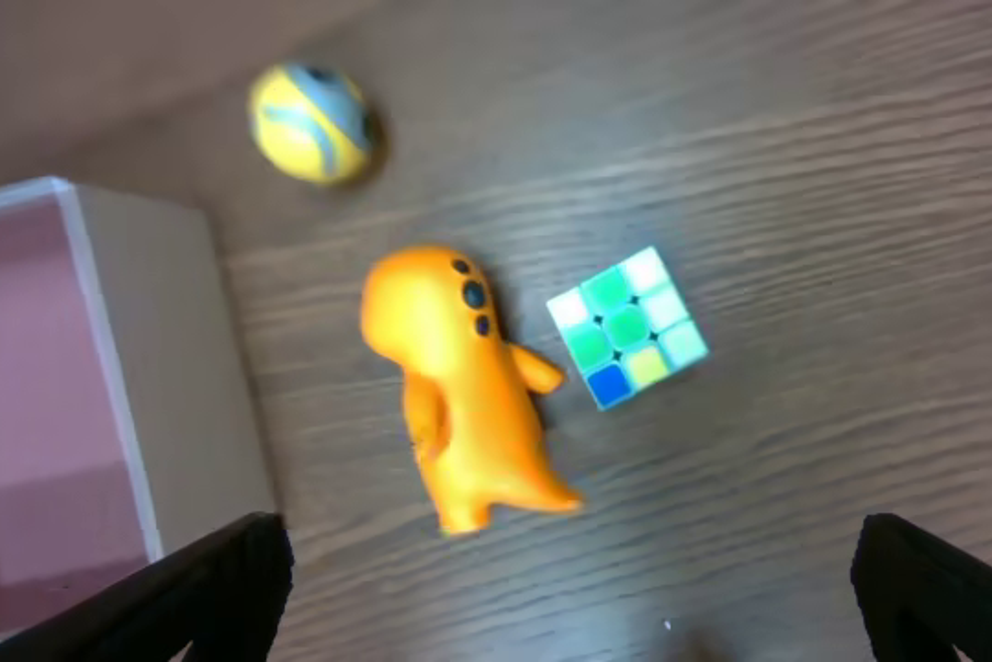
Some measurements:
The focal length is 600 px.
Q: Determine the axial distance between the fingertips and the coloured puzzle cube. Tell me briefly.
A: The coloured puzzle cube is 17.2 centimetres ahead.
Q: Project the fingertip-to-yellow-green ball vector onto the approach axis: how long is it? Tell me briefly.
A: About 22.2 centimetres.
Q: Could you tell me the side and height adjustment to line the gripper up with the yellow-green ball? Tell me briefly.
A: It needs 12.1 centimetres left and 4.8 centimetres up.
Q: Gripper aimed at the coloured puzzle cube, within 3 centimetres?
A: no
